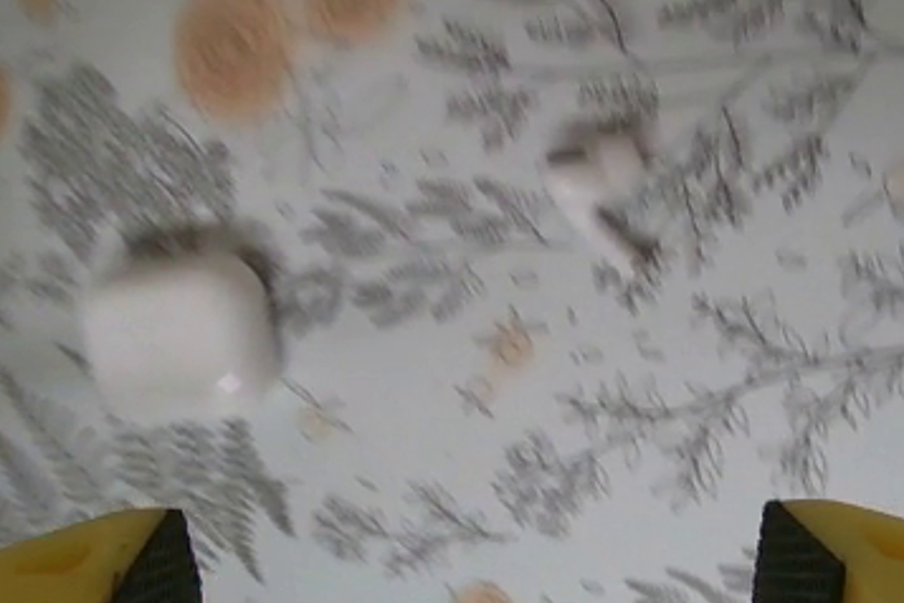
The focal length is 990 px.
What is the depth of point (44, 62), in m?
0.304
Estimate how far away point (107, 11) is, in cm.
29.1
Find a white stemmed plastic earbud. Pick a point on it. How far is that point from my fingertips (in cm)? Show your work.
Where the fingertips would meet: pixel (478, 550), depth ≈ 9.3 cm
White stemmed plastic earbud: pixel (591, 176), depth ≈ 21.4 cm
Ahead = object depth - fingertip depth = 21.4 - 9.3 = 12.1 cm
Right of the fingertips ≈ 2.6 cm
Down from the fingertips ≈ -3.5 cm
Distance = √(ahead² + right² + down²) = √(12.1² + 2.6² + (-3.5)²) = 12.9 cm
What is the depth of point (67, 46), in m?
0.299
